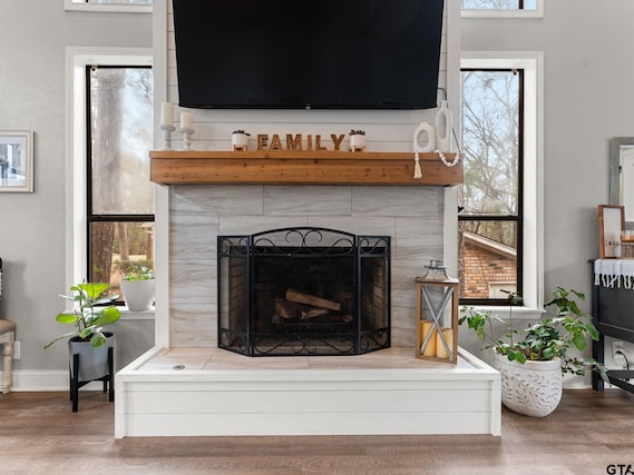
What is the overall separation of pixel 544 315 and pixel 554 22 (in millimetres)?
1969

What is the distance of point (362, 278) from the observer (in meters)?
2.35

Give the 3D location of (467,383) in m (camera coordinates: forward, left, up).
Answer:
(2.04, -0.73, -0.71)

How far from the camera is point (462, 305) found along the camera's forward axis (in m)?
3.01

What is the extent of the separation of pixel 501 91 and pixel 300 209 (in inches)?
69.3

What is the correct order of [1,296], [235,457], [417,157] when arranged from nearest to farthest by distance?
1. [235,457]
2. [417,157]
3. [1,296]

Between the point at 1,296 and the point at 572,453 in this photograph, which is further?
the point at 1,296

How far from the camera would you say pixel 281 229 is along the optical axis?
7.67ft

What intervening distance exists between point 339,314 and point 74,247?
1810 millimetres

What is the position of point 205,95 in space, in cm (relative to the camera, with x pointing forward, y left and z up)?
(232, 63, 80)

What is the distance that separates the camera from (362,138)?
2328mm

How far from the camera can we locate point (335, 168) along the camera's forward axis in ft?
7.29

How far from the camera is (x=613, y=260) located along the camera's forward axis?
8.58ft

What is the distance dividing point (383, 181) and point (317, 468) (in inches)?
55.7

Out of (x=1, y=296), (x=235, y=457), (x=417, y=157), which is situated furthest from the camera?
(x=1, y=296)

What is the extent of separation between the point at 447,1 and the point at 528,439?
2.42 meters

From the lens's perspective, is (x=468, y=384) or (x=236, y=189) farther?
(x=236, y=189)

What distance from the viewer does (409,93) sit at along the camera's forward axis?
2.38 meters

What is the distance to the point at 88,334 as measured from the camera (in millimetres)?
2418

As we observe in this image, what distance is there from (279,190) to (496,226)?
1.63 metres

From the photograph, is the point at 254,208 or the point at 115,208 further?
the point at 115,208

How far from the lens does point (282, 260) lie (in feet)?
7.57

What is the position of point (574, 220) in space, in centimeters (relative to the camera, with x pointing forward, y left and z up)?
(286, -173, 11)
